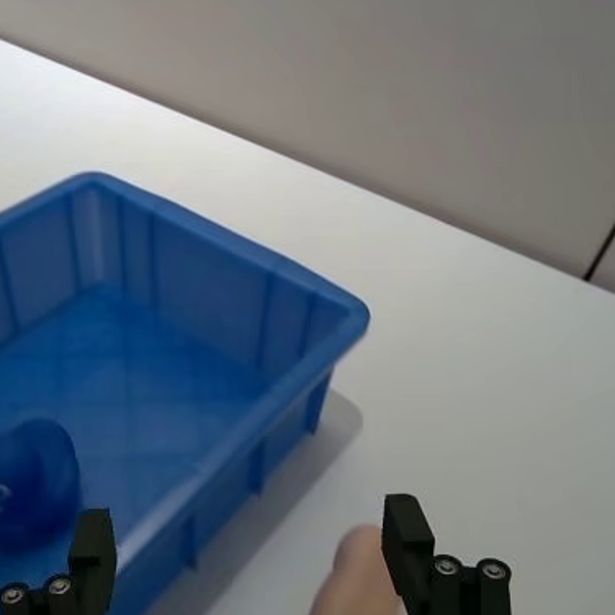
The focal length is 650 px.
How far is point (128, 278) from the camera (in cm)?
36.6
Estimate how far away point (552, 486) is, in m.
0.312
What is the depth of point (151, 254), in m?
0.342
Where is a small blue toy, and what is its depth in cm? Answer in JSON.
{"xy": [23, 473], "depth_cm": 24.3}
